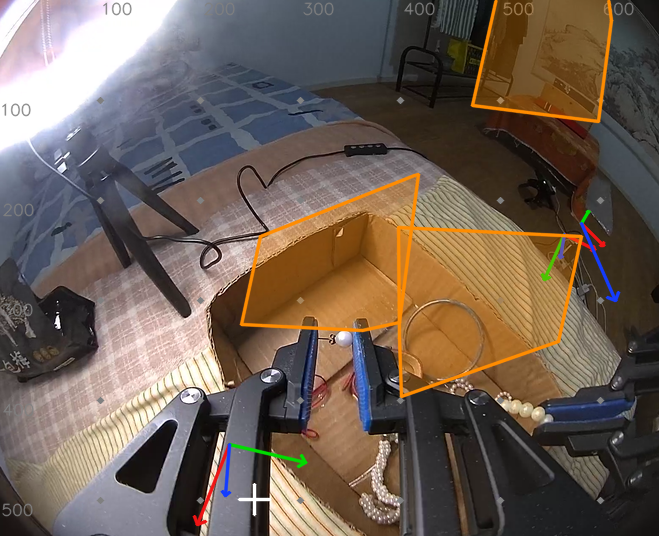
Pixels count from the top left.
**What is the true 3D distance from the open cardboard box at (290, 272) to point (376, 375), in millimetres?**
145 mm

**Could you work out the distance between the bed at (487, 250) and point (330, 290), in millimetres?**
204 mm

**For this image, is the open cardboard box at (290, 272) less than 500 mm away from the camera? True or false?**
true

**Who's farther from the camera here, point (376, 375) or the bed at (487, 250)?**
the bed at (487, 250)

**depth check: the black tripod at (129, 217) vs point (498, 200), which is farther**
point (498, 200)

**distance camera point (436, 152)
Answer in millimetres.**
1049 mm

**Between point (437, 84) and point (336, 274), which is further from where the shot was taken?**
point (437, 84)

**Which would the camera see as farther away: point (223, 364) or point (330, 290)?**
point (330, 290)

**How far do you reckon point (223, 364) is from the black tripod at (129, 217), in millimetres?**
148 mm

